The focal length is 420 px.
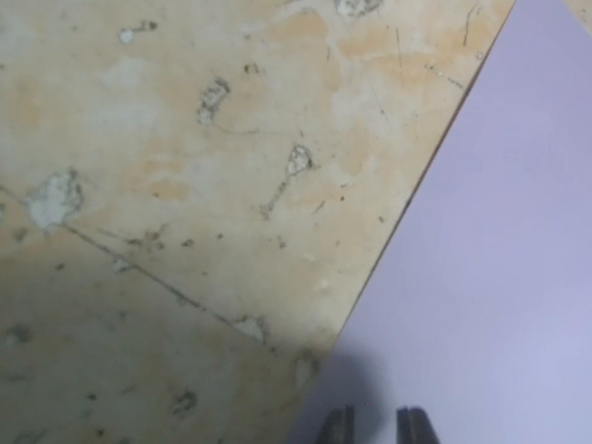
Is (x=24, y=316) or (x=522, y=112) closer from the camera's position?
(x=24, y=316)

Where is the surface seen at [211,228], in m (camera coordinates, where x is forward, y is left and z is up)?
(0.096, 0.017, -0.001)

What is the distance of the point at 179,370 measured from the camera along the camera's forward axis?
0.10m

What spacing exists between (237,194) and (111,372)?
1.56 inches

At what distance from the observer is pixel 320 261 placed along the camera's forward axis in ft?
0.33

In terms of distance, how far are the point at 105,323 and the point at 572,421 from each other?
0.422 feet

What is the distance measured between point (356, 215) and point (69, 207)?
2.29 inches

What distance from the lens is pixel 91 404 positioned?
0.300 feet

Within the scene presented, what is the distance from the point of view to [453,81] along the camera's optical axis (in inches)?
4.36

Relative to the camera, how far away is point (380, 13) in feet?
0.35

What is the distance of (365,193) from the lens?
4.10 inches

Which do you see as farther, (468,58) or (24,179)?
(468,58)

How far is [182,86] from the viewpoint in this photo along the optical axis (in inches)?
3.74

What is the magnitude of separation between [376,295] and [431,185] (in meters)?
0.03

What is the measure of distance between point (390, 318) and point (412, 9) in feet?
0.25

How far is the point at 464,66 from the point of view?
11.2 cm

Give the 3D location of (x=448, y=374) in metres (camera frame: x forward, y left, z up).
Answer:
(0.109, -0.041, -0.038)

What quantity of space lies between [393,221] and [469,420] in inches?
2.16

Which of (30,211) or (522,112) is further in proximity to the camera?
(522,112)

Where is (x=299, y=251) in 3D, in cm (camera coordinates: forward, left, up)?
(10.0, -0.2, -0.6)

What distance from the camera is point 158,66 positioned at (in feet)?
0.31
